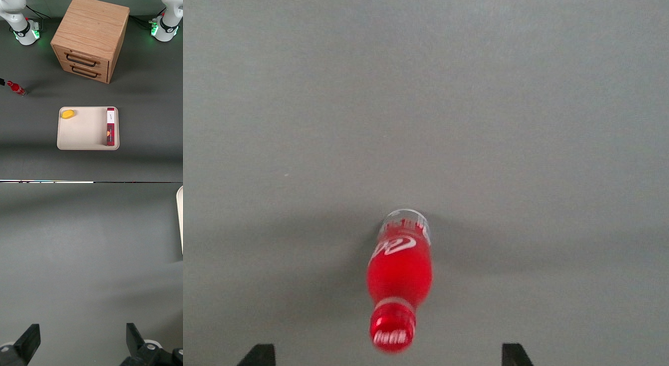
Distance from the jaw tips to the bottle at column 401, row 283 along the approach axis? Use centimetres. Return JSON.
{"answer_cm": 9.9}

How far should the hand move laterally to line up with the bottle at column 401, row 283? Use centimetres. Return JSON. Use signs: + is right.
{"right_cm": 0.5}

